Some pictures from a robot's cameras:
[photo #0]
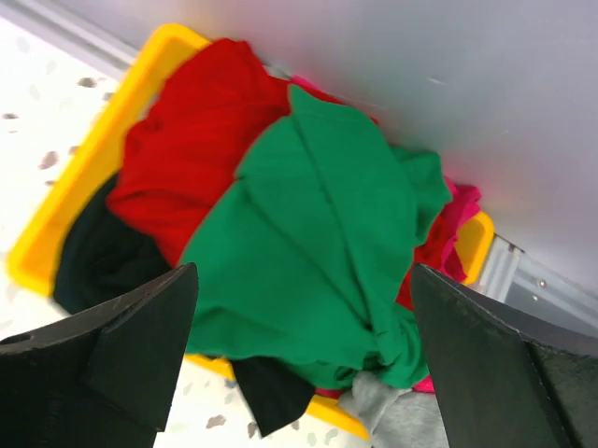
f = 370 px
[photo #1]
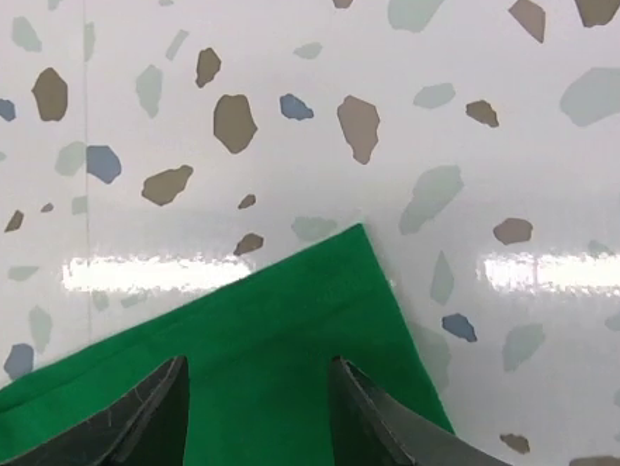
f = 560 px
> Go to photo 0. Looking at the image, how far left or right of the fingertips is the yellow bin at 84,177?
left 17.2 cm
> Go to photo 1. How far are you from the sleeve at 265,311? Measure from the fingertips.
~3.5 cm
